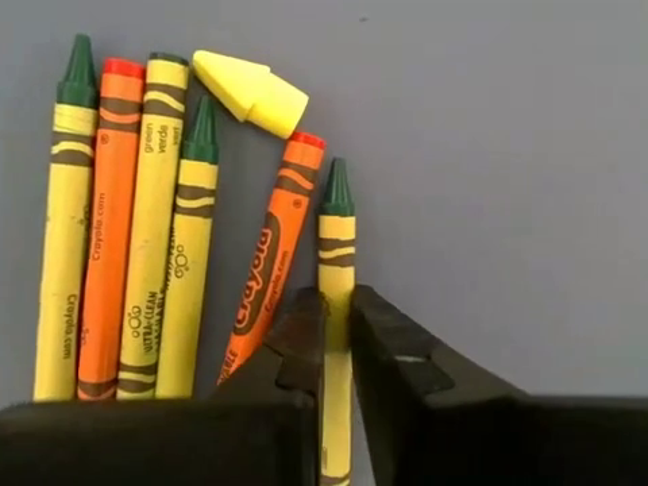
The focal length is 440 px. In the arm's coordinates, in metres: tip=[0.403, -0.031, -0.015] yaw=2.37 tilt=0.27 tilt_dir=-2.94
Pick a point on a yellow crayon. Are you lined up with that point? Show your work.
Yellow crayon: pixel (166, 78)
Where the gripper would land: (335, 315)
Offset right in the image ~ -0.038 m
Offset up in the image ~ 0.054 m
Image right, in the arm's axes = (cos(yaw), sin(yaw)) = (cos(2.37), sin(2.37)) = (-0.717, 0.697)
Image up, in the arm's axes = (-sin(yaw), cos(yaw)) = (-0.697, -0.717)
Move = offset right * image right + offset up * image up = -0.038 * (-0.717, 0.697) + 0.054 * (-0.697, -0.717) = (-0.010, -0.065) m
Goal = tip + move = (0.403, -0.031) + (-0.010, -0.065) = (0.393, -0.096) m
Length of the move = sqrt((-0.010)**2 + (-0.065)**2) = 0.066 m
Lined up (within 0.02 m)? 0.066 >= 0.02, so no
